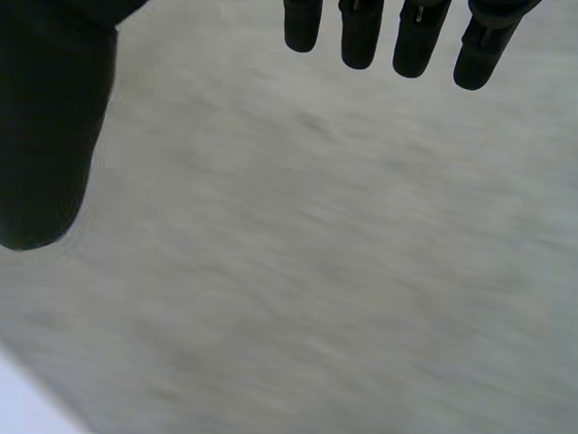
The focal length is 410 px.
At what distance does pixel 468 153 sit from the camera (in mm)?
661

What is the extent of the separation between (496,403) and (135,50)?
0.792 m

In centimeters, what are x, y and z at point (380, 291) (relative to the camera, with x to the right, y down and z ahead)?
(13.9, 11.4, 62.3)

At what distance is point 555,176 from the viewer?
0.660 meters

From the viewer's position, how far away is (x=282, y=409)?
590mm

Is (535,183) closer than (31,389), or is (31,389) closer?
(31,389)

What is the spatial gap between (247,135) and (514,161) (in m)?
0.436

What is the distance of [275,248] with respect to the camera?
2.055ft

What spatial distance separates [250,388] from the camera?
0.593 meters

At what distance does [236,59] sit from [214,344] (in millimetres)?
456

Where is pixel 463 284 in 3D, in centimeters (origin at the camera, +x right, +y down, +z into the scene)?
(27.0, 10.4, 62.9)

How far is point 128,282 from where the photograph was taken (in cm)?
60.8

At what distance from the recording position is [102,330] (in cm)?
59.6

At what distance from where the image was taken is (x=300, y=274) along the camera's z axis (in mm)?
622

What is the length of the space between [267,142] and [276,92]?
0.282 ft

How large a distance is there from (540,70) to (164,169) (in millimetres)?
647

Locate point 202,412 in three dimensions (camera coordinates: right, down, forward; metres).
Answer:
(-0.124, 0.282, 0.585)

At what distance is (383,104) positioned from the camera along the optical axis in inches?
26.35

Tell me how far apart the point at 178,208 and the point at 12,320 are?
29.2cm
